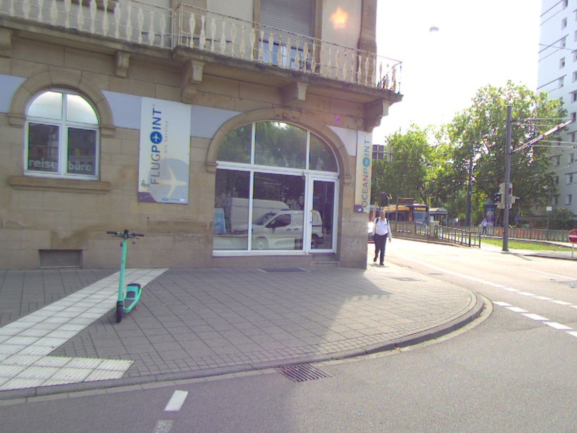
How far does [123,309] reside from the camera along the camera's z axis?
6.60 meters

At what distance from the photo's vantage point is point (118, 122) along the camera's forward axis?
10.5 meters

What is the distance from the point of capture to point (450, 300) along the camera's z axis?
8.47 meters

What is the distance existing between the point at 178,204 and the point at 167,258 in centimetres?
122

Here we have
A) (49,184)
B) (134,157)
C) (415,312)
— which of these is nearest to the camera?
(415,312)

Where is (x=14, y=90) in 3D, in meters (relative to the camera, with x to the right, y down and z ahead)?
(-5.28, -2.33, 9.69)

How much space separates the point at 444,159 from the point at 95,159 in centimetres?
6724

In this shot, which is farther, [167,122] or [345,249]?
[345,249]

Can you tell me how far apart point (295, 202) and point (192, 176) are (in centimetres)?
1106

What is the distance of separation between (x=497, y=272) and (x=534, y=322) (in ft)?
27.0

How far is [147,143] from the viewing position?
427 inches

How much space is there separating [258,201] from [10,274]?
819 centimetres

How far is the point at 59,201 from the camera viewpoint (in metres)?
10.1

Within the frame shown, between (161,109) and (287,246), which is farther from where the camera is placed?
(287,246)

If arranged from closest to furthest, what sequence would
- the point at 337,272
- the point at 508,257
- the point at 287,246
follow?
1. the point at 337,272
2. the point at 287,246
3. the point at 508,257

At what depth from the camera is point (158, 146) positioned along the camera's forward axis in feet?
35.9

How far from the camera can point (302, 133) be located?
12.9 meters

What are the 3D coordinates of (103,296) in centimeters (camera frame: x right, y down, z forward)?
(-284, 120, 755)

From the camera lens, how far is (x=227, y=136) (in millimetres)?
11731

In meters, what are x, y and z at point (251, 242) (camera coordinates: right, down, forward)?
(-0.96, 0.65, 12.56)

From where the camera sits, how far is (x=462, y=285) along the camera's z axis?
10.8 meters

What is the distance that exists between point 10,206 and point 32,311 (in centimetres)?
406
